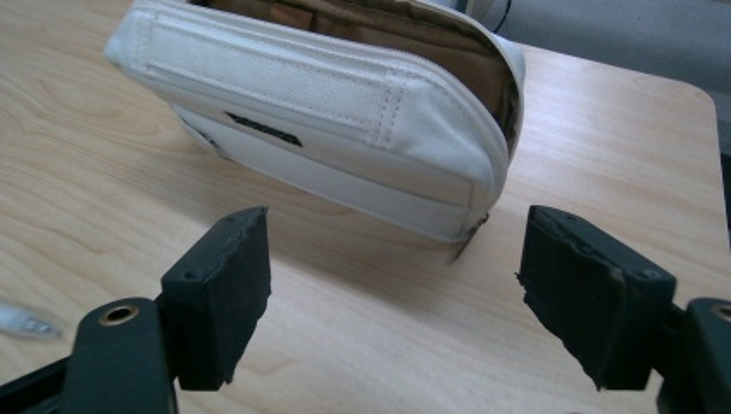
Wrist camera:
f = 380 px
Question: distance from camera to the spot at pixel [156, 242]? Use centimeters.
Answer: 22.4 cm

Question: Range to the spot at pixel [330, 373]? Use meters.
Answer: 0.181 m

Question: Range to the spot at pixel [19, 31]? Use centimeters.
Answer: 36.7 cm

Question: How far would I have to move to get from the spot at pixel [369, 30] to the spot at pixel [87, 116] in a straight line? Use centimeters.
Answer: 24.0 cm

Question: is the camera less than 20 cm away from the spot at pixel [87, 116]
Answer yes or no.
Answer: No

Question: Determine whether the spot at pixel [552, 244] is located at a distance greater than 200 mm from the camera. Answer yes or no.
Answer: No

